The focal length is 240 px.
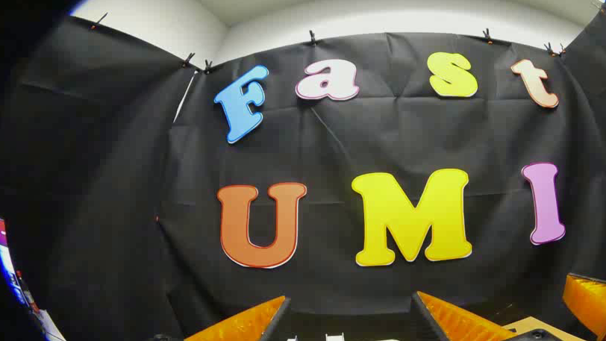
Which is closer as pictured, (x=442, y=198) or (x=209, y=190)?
(x=442, y=198)

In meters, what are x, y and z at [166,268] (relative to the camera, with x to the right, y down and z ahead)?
(-0.558, 0.398, 0.736)

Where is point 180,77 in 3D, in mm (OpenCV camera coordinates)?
(-673, -565, 1048)

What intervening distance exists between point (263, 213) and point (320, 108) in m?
0.462

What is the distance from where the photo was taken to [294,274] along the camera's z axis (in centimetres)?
65.4

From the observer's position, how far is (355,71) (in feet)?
2.819

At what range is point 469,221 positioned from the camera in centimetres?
55.5

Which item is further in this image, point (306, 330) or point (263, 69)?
point (263, 69)

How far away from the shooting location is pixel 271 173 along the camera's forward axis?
81.2 cm

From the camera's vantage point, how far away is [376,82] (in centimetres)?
82.4

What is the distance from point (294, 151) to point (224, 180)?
28.8 cm

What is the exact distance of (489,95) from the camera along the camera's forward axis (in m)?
0.652

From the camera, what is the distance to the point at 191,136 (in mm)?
961

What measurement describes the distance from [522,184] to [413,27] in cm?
97.8

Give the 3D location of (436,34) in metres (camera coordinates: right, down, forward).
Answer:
(0.563, -0.760, 0.809)

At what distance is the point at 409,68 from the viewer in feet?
2.635

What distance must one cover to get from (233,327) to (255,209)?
0.690m

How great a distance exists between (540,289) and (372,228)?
2.192ft

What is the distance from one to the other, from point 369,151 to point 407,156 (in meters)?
0.125

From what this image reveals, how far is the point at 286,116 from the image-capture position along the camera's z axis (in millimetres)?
869

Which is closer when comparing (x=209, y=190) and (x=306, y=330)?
(x=306, y=330)
